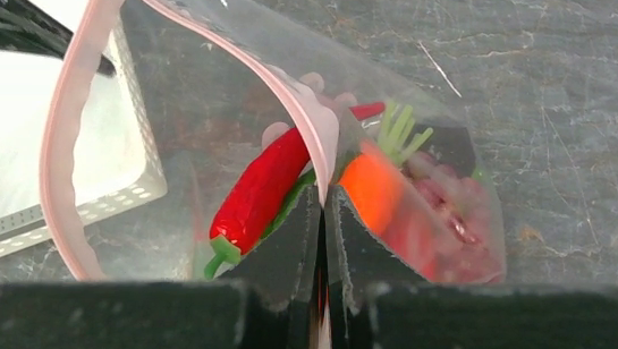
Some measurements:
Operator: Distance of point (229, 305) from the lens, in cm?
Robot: 3.5 cm.
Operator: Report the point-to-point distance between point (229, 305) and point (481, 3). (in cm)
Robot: 50.4 cm.
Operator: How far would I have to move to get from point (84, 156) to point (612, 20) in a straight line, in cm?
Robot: 51.5 cm.
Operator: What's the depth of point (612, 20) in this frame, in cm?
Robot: 46.0 cm.
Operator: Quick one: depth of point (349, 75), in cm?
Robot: 44.8 cm.
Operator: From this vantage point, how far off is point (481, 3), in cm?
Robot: 47.1 cm.
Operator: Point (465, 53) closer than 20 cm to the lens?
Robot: No.
